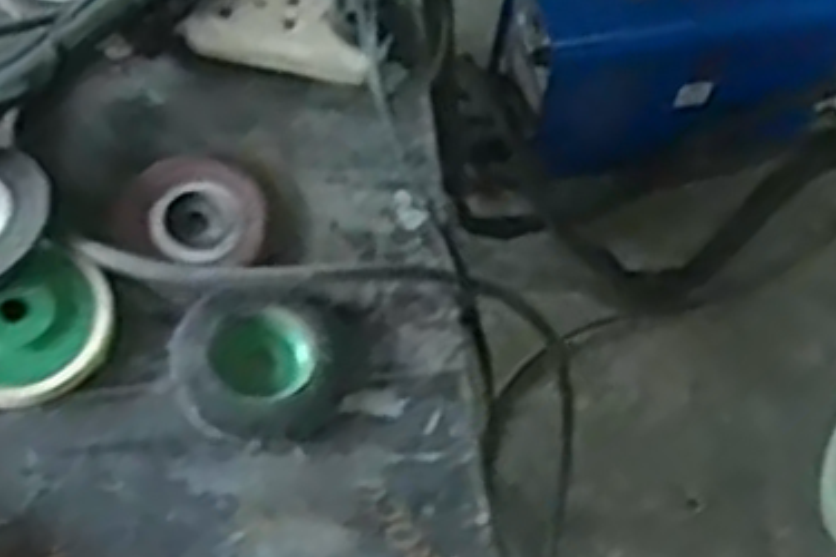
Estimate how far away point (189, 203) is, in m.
0.741
